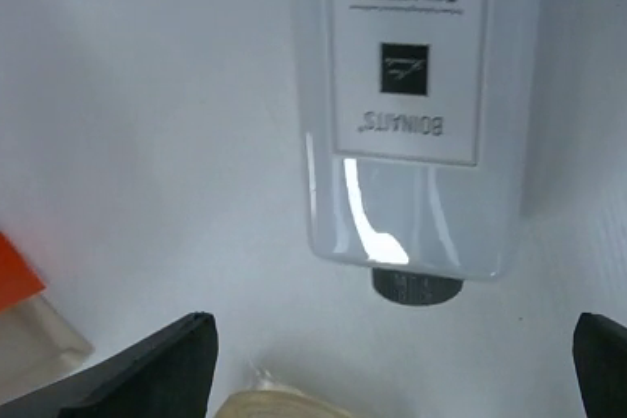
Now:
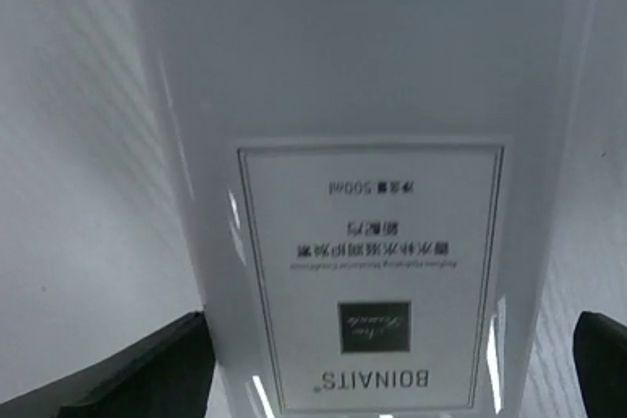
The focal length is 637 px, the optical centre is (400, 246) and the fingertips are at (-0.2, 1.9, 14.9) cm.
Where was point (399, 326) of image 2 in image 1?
[421, 69]
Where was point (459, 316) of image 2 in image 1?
[464, 65]
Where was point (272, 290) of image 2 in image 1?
[336, 31]
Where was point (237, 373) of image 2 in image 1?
[309, 113]
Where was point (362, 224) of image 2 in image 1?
out of view
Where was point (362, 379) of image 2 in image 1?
[393, 122]
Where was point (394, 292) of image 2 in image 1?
[418, 36]
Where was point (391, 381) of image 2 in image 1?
[414, 126]
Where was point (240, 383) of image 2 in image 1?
[310, 127]
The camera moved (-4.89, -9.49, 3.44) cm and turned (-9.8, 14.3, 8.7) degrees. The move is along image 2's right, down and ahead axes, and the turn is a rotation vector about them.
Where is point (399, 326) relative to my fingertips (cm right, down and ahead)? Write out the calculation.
Same point in image 1: (421, 69)
Lens distortion: small
With the camera's turn undone = (421, 69) rotated by (9.8, -14.3, -8.7) degrees = (217, -52)
Parallax in y = -52 - 326 = -378 px
Pixels from centre = -52 - 246 = -298 px
Depth = (focal length × move down - pixels from centre × move ahead) / parallax = (637 × (-9.49) - (-298) × 3.44) / (-378) = (-6045.13 - (-1025.12)) / (-378) = -5020.01 / (-378) = 13.3 cm
Right of the camera = (x - centre x) × depth / focal length = (399 - 400) × 13.3 / 637 = 0.0 cm
Down from the camera = (y - centre y) × depth / focal length = (326 - 246) × 13.3 / 637 = 1.7 cm
Offset = (right, down, depth) - fingertips = (0.0, 1.7, 13.3) - (-0.2, 1.9, 14.9) = (0.2, -0.2, -1.6) cm
Between the fingers? maybe
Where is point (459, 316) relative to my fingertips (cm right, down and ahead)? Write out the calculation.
Same point in image 1: (464, 65)
Lens distortion: small
With the camera's turn undone = (464, 65) rotated by (9.8, -14.3, -8.7) degrees = (264, -59)
Parallax in y = -59 - 316 = -375 px
Pixels from centre = -59 - 246 = -305 px
Depth = (focal length × move down - pixels from centre × move ahead) / parallax = (637 × (-9.49) - (-305) × 3.44) / (-375) = (-6045.13 - (-1049.2)) / (-375) = -4995.93 / (-375) = 13.3 cm
Right of the camera = (x - centre x) × depth / focal length = (459 - 400) × 13.3 / 637 = 1.2 cm
Down from the camera = (y - centre y) × depth / focal length = (316 - 246) × 13.3 / 637 = 1.5 cm
Offset = (right, down, depth) - fingertips = (1.2, 1.5, 13.3) - (-0.2, 1.9, 14.9) = (1.4, -0.4, -1.6) cm
Between the fingers? maybe
